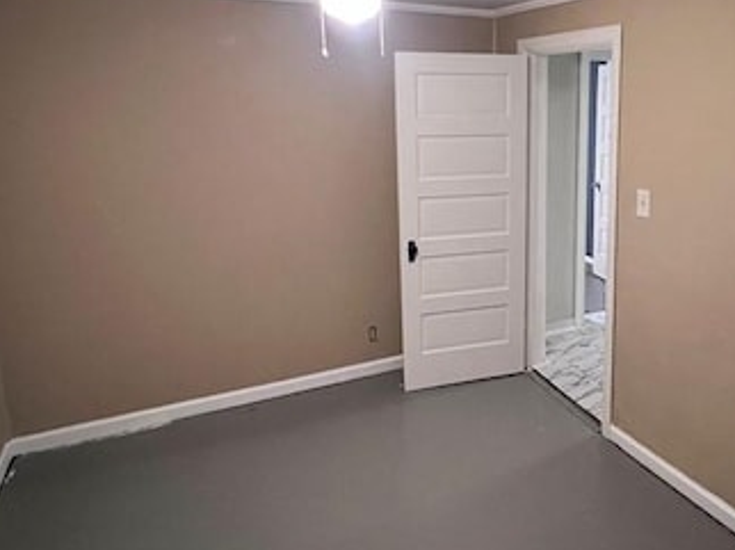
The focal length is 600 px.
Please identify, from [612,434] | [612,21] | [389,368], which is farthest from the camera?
[389,368]

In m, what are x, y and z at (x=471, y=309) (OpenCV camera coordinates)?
(0.68, 0.20, 3.72)

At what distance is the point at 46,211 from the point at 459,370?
7.61ft

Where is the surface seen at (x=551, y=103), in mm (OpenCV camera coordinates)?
(1325, -1233, 4009)

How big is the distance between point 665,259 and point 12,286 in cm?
308

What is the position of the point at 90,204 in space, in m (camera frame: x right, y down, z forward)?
(-1.29, -0.38, 3.33)

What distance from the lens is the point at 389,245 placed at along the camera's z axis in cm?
383

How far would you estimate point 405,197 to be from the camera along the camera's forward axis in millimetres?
3453

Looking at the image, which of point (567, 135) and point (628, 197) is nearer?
point (628, 197)

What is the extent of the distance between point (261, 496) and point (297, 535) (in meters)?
0.34

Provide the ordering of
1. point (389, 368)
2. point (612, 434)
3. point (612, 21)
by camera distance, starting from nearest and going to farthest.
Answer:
point (612, 21) < point (612, 434) < point (389, 368)

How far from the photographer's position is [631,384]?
2.89 m

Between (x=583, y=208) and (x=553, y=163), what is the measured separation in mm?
444

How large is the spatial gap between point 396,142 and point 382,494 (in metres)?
1.88

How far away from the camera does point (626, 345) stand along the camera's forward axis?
288 cm

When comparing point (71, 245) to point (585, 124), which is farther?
point (585, 124)

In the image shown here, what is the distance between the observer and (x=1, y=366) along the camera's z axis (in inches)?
136

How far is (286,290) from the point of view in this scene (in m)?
3.73

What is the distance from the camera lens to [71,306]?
3445 mm

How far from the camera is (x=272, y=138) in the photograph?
347 cm

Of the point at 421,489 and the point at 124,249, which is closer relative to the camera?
the point at 421,489

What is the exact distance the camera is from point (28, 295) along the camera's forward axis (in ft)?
11.1

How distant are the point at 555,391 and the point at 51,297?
2.71 metres
